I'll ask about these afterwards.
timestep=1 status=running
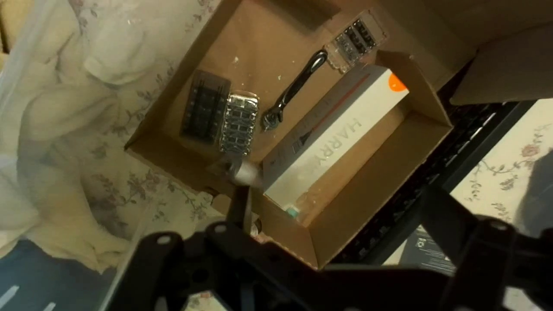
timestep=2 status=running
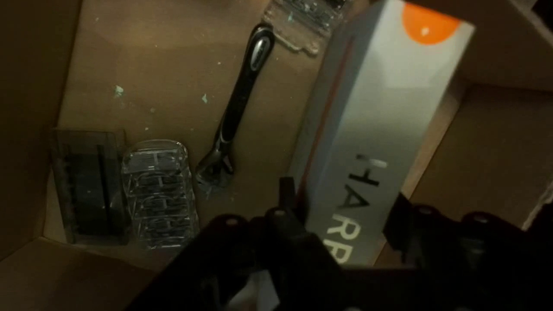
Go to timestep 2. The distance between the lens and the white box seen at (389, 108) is 4.9in.
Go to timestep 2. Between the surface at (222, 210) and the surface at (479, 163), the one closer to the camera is the surface at (479, 163).
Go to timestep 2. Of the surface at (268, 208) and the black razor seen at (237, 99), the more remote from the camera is the surface at (268, 208).
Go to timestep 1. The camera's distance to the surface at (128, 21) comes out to 14.8in.
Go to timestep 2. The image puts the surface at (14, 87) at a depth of 7.3in.
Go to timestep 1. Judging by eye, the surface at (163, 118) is 17.2in from the camera.
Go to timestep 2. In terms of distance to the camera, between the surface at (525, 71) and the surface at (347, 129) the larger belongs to the surface at (525, 71).
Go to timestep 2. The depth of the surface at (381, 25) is 4.5in.
